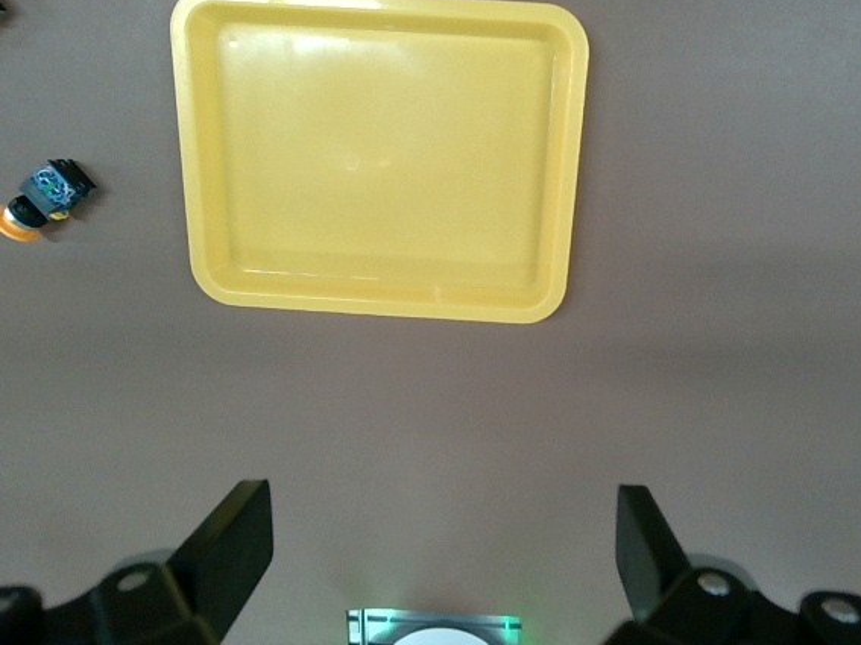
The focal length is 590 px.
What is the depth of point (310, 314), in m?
0.558
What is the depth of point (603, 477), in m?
0.599
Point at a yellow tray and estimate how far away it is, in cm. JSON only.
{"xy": [383, 143], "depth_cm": 51.1}
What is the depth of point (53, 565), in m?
0.651
